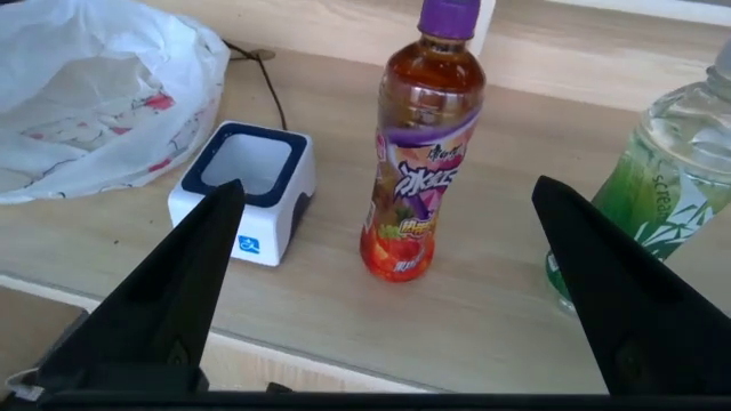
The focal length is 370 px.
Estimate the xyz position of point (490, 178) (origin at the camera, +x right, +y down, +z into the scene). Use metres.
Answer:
(0.154, -0.035, 0.449)

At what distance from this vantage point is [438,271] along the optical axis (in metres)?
0.349

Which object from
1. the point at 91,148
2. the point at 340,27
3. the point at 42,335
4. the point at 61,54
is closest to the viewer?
the point at 91,148

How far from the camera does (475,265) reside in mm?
356

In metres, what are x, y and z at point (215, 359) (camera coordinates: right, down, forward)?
(-0.125, 0.129, 0.324)

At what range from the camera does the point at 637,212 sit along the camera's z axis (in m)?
0.242

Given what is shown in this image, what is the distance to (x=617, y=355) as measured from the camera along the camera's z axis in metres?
0.084

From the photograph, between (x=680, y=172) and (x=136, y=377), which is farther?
(x=680, y=172)

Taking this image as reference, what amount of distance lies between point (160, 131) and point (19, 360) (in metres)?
1.193

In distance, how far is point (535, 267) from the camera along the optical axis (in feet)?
1.182

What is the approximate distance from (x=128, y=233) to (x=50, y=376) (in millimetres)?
340

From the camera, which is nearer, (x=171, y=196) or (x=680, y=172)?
(x=680, y=172)

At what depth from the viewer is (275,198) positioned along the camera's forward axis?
31.0 cm

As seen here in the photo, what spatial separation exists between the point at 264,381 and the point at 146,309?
0.984ft

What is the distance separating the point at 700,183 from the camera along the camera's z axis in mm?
209

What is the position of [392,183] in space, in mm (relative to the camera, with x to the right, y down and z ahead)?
(20, -16, 248)

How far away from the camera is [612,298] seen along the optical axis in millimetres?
85

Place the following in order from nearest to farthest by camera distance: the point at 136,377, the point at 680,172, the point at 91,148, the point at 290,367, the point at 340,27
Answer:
the point at 136,377
the point at 680,172
the point at 290,367
the point at 91,148
the point at 340,27

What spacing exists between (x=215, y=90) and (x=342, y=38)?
260 millimetres

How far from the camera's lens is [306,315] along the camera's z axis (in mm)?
310

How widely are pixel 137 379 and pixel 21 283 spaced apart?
352mm

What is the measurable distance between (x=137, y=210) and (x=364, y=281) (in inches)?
9.35

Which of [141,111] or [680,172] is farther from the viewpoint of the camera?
[141,111]
